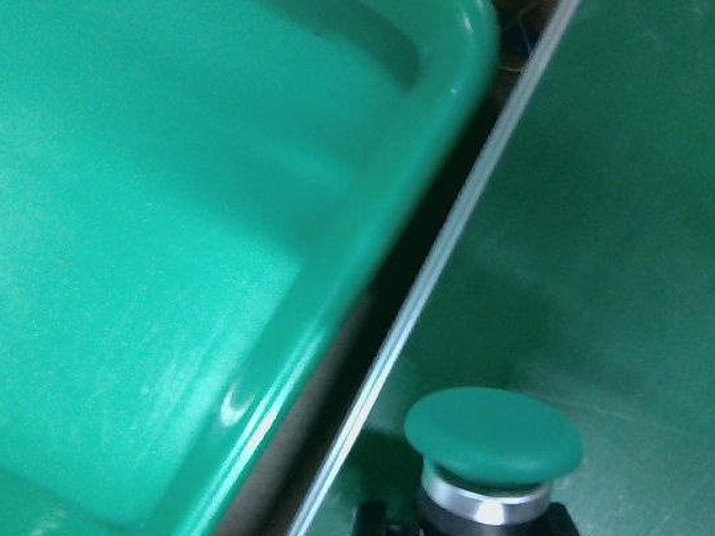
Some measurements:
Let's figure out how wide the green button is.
The real-world width of the green button is close to 39 mm.
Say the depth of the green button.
The green button appears at a camera distance of 135 mm.
